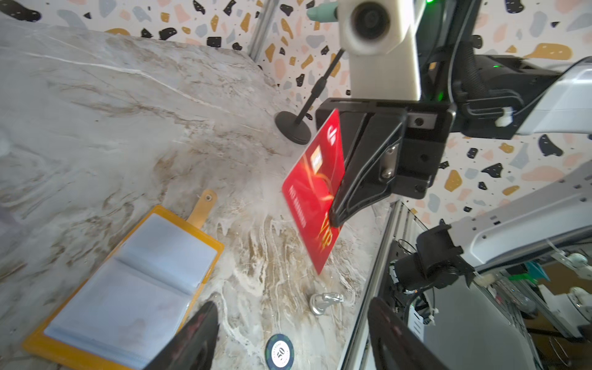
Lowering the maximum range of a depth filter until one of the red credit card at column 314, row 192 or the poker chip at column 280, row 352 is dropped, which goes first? the poker chip
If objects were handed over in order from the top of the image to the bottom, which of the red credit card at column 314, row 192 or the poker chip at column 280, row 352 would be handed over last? the poker chip
